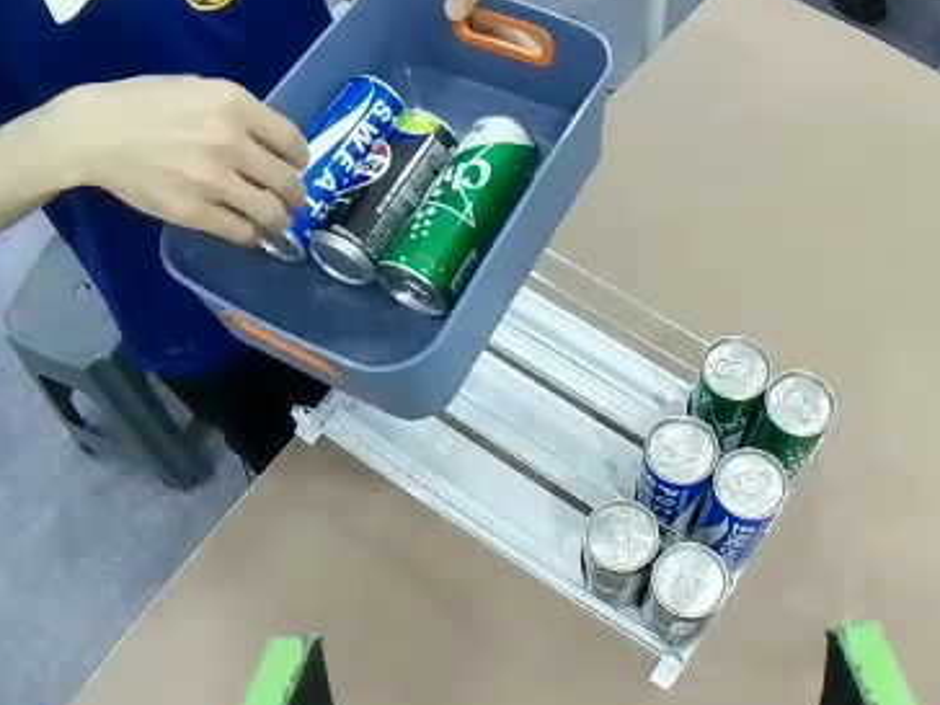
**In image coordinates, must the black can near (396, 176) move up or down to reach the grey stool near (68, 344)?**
Down.

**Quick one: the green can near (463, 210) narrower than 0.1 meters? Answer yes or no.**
Yes.

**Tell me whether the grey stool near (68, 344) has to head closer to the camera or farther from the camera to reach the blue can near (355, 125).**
Closer.

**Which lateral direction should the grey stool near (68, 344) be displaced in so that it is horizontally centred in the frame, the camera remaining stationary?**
Right.

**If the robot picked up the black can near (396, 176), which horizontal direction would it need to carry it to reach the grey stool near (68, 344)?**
Left.

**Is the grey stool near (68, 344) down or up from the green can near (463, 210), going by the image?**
Down.

